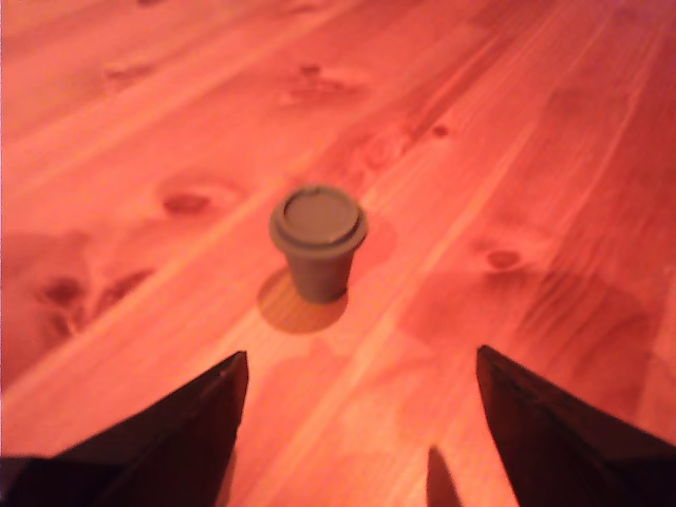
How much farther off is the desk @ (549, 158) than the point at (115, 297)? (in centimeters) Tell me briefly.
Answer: 6.7 centimetres.
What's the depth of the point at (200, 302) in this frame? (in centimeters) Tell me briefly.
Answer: The depth is 19.5 centimetres.
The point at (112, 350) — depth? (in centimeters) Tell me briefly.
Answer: About 18.0 centimetres.
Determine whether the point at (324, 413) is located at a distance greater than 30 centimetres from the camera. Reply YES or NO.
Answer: NO.
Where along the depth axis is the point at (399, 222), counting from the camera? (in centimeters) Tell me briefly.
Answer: Approximately 22.9 centimetres.
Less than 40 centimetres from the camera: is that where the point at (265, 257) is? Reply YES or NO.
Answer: YES.
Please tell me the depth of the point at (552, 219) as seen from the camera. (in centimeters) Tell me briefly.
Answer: 23.1 centimetres.
